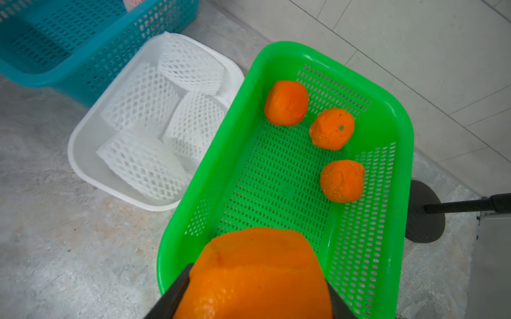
the orange at pixel 286,104 how wide
Answer:
69 millimeters
How much distance separates the camera from the green basket at pixel 254,185?
Answer:
313 millimeters
distance camera the blue basket at pixel 70,43
Answer:
317 millimeters
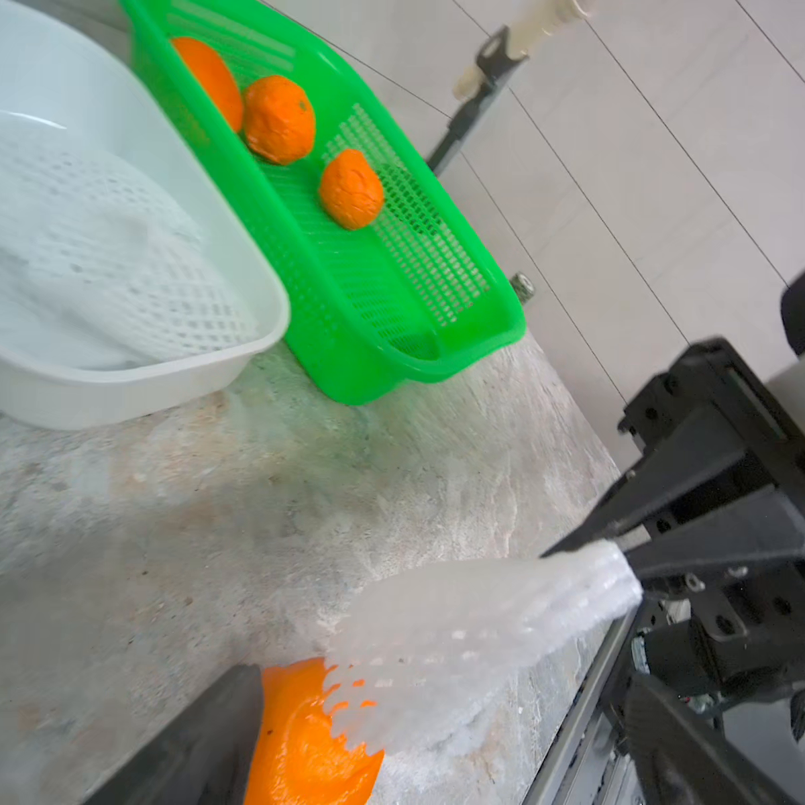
the fruit at pixel 350,191 how wide
Answer:
61 millimeters
How much distance separates the camera from the orange at pixel 278,127?
Answer:
419 millimeters
distance camera the basket at pixel 404,303
Answer:
496 millimeters
